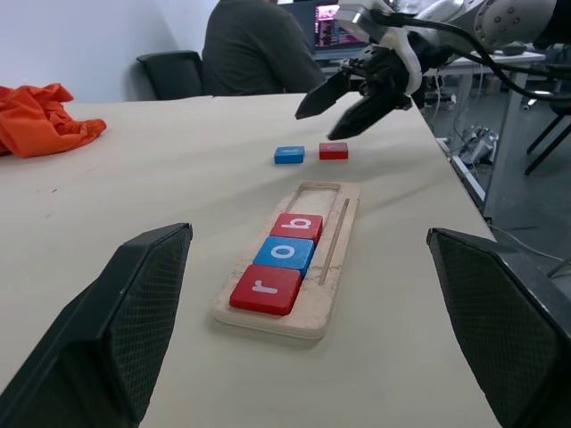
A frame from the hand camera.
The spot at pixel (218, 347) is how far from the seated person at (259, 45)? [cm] Approx. 103.8 centimetres.
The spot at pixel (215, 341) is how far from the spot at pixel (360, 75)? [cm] Approx. 28.4 centimetres.
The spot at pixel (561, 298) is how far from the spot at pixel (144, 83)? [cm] Approx. 114.7 centimetres.
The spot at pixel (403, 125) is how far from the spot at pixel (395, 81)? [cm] Approx. 13.8 centimetres.
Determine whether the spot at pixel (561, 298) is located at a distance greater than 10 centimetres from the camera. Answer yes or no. No.
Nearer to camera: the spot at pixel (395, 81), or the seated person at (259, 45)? The spot at pixel (395, 81).
